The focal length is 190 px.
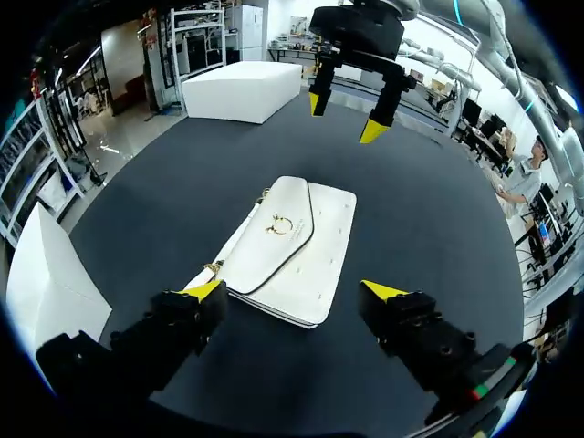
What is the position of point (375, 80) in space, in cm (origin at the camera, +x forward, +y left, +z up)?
(138.6, -80.8, 132.0)

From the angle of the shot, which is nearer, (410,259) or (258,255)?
(258,255)

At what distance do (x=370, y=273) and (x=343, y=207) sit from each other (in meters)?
0.113

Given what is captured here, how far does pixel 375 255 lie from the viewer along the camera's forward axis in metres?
0.298

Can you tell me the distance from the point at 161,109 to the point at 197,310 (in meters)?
4.088

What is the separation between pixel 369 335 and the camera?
21.9cm

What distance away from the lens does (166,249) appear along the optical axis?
271 millimetres

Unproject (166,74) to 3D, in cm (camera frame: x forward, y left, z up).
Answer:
(197.7, 203.7, 233.6)

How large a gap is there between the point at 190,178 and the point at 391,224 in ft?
1.408

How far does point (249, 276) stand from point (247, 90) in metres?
0.499

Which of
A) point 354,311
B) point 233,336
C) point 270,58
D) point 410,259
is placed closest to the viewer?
point 233,336

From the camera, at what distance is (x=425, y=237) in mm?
326

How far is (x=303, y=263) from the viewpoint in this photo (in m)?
0.223

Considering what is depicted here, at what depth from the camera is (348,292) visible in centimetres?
25.9

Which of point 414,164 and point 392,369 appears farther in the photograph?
point 414,164

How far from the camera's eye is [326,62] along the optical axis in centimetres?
20.4

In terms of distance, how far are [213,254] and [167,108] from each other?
3.952 m

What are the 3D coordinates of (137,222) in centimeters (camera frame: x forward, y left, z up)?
(29.5, 30.8, -0.9)

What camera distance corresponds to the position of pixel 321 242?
242 mm

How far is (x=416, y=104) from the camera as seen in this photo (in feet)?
3.543

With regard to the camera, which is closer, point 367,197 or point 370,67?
point 370,67

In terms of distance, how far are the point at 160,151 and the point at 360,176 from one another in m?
0.550

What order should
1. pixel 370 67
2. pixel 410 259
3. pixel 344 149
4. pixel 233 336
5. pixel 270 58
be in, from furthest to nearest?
pixel 270 58 → pixel 344 149 → pixel 410 259 → pixel 233 336 → pixel 370 67
